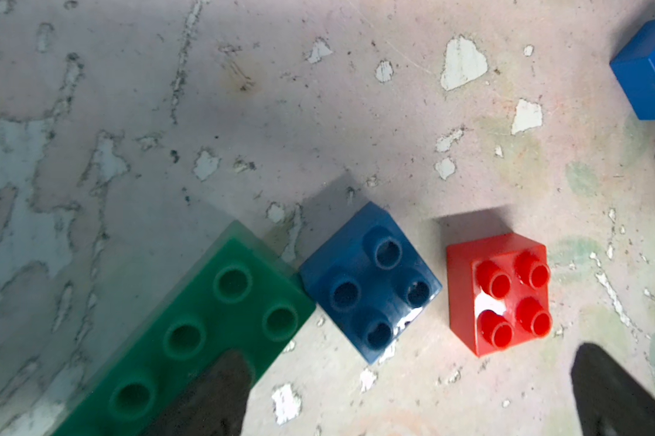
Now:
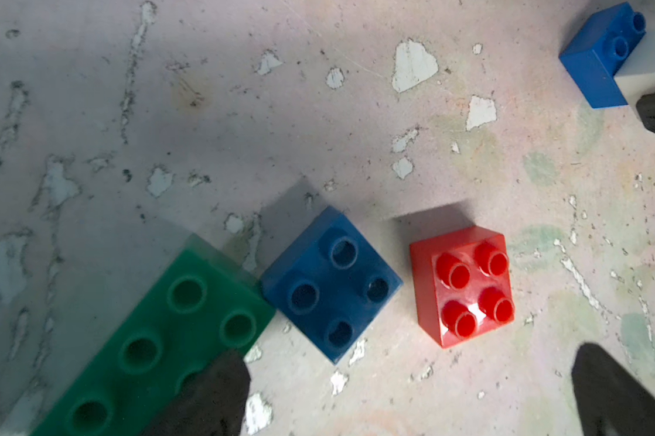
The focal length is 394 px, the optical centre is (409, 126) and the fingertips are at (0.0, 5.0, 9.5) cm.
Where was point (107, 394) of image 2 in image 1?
[151, 378]
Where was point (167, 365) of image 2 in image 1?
[208, 353]
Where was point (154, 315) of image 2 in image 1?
[200, 302]
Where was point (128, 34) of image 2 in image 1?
[182, 12]
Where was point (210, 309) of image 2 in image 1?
[254, 300]
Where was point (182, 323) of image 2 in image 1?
[226, 313]
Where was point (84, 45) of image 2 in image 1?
[139, 21]
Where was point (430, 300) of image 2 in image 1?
[466, 306]
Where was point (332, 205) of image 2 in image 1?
[373, 202]
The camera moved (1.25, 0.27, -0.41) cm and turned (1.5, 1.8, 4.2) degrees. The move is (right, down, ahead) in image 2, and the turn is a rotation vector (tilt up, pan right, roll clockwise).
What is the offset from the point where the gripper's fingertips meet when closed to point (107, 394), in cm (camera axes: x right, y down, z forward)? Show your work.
Same point in image 1: (151, 378)
Lens distortion: small
Corrected for the turn = (151, 378) rotated by (-1.5, -1.8, -4.2) degrees = (148, 418)
Disparity in x = 148 − 107 = 41 px
Pixels from centre = 148 − 409 = -261 px
Depth = (focal length × move right − pixels from centre × move ahead) ÷ disparity = (394 × 1.25 − (-261) × (-0.41)) ÷ 41 = (492.5 − 107.01) ÷ 41 = 385.49 ÷ 41 = 9.4 cm
Right of the camera ≈ -7.2 cm
Down from the camera ≈ 6.0 cm
From the fingertips = (right, down, depth) − fingertips = (-7.2, 6.0, 9.4) − (0.0, 5.0, 9.5) = (-7.2, 1.0, -0.1) cm
Between the fingers? no
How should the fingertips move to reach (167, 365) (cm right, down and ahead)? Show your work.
Same point in image 1: (208, 353)
Lens distortion: small
Corrected for the turn = (208, 353) rotated by (-1.5, -1.8, -4.2) degrees = (207, 386)
Disparity in x = 207 − 167 = 40 px
Pixels from centre = 207 − 409 = -202 px
Depth = (focal length × move right − pixels from centre × move ahead) ÷ disparity = (394 × 1.25 − (-202) × (-0.41)) ÷ 40 = (492.5 − 82.82) ÷ 40 = 409.68 ÷ 40 = 10.2 cm
Right of the camera ≈ -6.3 cm
Down from the camera ≈ 5.8 cm
From the fingertips = (right, down, depth) − fingertips = (-6.3, 5.8, 10.2) − (0.0, 5.0, 9.5) = (-6.3, 0.8, 0.7) cm
Between the fingers? no
